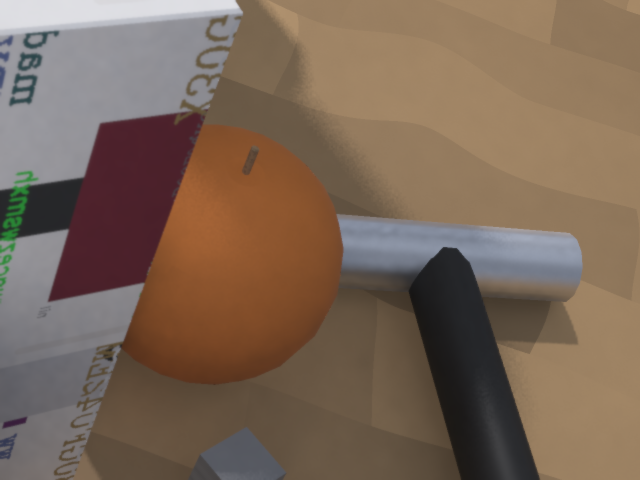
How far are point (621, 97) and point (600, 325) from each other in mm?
147

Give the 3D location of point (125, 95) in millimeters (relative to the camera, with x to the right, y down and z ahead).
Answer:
(-41, -30, 298)

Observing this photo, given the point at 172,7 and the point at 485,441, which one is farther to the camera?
the point at 485,441

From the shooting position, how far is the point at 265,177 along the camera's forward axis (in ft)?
1.408

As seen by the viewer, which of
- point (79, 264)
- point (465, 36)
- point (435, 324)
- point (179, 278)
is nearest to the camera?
point (79, 264)

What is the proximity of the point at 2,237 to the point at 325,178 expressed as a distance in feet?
0.817

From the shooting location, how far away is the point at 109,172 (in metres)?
0.316

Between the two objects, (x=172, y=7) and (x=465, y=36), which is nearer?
(x=172, y=7)

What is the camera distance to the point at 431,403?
495mm

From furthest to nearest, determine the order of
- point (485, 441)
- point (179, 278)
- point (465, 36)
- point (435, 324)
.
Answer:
point (465, 36), point (435, 324), point (485, 441), point (179, 278)

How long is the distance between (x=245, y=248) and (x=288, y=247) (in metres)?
0.014

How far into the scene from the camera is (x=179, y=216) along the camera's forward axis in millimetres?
416

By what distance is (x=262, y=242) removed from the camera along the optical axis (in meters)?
0.419

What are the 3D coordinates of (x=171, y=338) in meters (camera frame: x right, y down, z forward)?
(-0.044, 0.029, 0.423)

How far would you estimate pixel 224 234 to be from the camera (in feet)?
1.363

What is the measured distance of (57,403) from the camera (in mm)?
385

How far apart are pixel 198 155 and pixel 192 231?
27 millimetres

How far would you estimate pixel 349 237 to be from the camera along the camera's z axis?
19.62 inches

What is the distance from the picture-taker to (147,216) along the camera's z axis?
13.23 inches

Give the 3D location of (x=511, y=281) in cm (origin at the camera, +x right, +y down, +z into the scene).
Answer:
(7.1, 1.5, 52.2)

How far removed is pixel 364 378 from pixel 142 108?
0.690 feet

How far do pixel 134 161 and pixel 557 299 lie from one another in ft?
0.850
